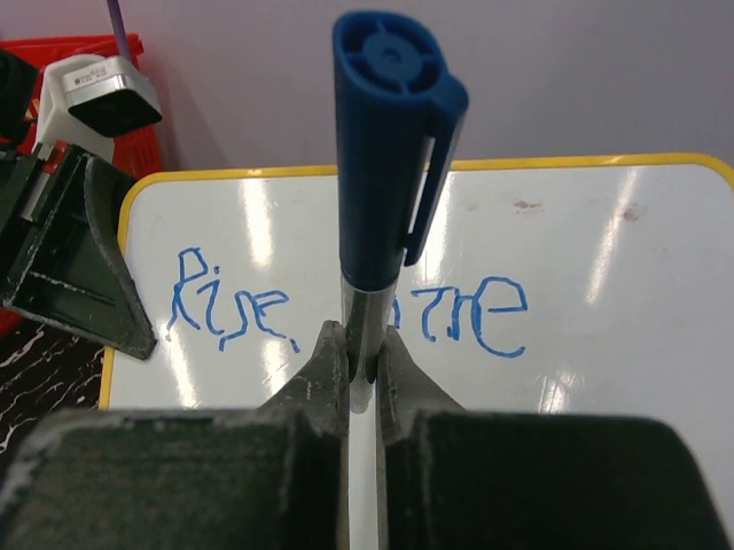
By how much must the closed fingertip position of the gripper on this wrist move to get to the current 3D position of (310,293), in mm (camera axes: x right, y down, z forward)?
(-34, -11, 111)

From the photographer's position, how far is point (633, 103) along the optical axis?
536mm

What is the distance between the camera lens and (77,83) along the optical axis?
25.7cm

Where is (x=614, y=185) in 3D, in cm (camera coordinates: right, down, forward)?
(13.3, -5.2, 24.5)

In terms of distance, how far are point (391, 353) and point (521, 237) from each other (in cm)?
16.1

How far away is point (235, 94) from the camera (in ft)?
2.173

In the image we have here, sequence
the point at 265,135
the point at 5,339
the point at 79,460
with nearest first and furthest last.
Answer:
the point at 79,460, the point at 5,339, the point at 265,135

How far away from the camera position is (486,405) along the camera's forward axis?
232 millimetres

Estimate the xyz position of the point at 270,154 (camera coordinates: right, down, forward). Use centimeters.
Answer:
(-16.2, -20.1, 71.6)

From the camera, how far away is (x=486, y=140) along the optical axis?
2.008 ft

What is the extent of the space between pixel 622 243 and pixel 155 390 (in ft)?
0.897

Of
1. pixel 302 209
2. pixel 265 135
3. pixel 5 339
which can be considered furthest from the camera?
pixel 265 135

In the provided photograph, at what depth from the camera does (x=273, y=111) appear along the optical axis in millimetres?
667

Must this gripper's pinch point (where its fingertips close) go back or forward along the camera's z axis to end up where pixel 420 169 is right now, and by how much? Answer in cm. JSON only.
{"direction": "back", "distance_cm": 9.5}

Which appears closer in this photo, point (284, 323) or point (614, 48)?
point (284, 323)

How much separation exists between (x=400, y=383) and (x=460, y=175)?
192 millimetres

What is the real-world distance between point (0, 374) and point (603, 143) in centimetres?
73.8

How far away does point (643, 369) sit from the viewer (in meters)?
0.223

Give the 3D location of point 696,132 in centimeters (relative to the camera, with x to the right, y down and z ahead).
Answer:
(39.4, -17.9, 53.8)

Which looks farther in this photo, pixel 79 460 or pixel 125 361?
pixel 125 361

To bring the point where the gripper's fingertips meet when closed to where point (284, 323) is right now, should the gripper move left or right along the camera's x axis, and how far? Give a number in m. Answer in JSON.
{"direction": "left", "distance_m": 0.048}

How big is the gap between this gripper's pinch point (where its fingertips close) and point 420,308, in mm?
104

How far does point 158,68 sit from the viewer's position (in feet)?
2.189

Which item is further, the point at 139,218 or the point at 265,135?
the point at 265,135

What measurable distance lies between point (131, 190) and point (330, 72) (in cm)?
40.8

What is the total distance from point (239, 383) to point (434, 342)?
0.112 meters

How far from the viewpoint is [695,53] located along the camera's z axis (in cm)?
48.9
